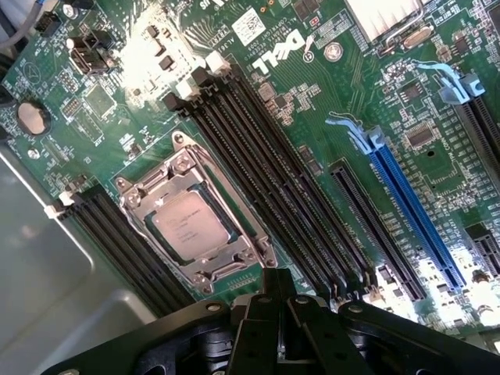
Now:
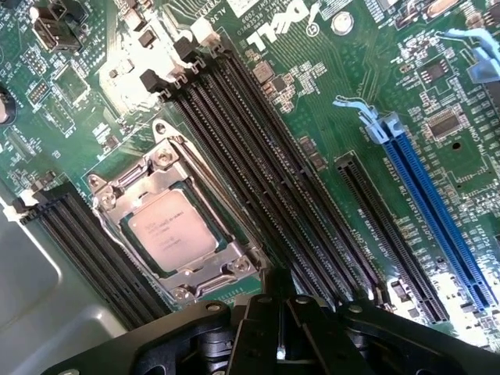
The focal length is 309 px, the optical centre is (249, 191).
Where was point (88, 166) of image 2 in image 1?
[115, 170]
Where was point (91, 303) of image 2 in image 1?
[120, 287]
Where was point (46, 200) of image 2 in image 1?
[82, 201]
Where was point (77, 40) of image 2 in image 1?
[105, 63]
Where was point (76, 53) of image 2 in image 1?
[105, 74]
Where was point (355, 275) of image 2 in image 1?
[348, 261]
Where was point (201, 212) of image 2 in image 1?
[215, 209]
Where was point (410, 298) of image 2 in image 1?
[395, 281]
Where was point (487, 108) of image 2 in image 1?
[456, 123]
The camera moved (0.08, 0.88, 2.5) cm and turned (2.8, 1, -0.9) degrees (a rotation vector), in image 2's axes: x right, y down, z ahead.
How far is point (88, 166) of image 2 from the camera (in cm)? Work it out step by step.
In image 1: (115, 170)
Lens distortion: small
Without the rotation = (115, 170) rotated by (-2.8, -1, 0.9) degrees = (109, 183)
Parallax in x = 109 − 88 = 21 px
Pixels from centre = 109 − 249 = -140 px
Depth = (focal length × move right − pixels from centre × move ahead) / parallax = (309 × 0.08 − (-140) × 2.5) / 21 = (24.72 − (-350)) / 21 = 374.72 / 21 = 17.8 cm
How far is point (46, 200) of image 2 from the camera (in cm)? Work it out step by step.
In image 1: (82, 201)
Lens distortion: small
Without the rotation = (82, 201) rotated by (-2.8, -1, 0.9) degrees = (74, 214)
Parallax in x = 74 − 46 = 28 px
Pixels from centre = 74 − 249 = -175 px
Depth = (focal length × move right − pixels from centre × move ahead) / parallax = (309 × 0.08 − (-175) × 2.5) / 28 = (24.72 − (-437.5)) / 28 = 462.22 / 28 = 16.5 cm
